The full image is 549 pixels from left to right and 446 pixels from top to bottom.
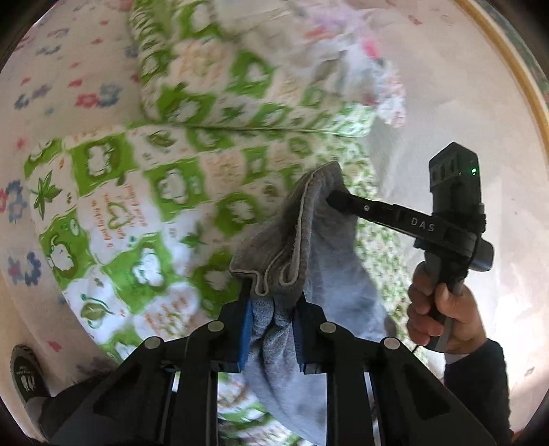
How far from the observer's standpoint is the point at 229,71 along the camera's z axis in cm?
13.0

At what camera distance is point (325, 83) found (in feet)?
0.601

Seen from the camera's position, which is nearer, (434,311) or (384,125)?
(434,311)

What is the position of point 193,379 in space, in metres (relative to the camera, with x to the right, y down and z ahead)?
(-0.024, 0.045, 0.051)

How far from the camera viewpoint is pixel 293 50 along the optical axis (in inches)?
5.16

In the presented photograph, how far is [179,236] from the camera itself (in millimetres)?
144

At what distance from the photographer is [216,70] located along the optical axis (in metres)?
0.125

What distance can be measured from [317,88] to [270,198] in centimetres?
13.3

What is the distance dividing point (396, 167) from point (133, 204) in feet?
1.798

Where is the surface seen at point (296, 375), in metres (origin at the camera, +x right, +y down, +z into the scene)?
(0.021, 0.121, 0.151)

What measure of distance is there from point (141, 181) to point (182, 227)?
0.048m

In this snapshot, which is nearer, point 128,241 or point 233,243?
point 128,241

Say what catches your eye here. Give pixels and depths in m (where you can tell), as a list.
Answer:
- green-and-white patterned quilt (137, 205): 0.127 m
- flowered sheet (69, 85)
- shoe (24, 374)

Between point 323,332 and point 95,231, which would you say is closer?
point 323,332

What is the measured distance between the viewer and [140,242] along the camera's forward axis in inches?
4.84

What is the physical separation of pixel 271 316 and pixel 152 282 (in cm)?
8.1

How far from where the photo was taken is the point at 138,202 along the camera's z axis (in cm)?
12.7

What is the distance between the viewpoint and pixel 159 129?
14.8 centimetres
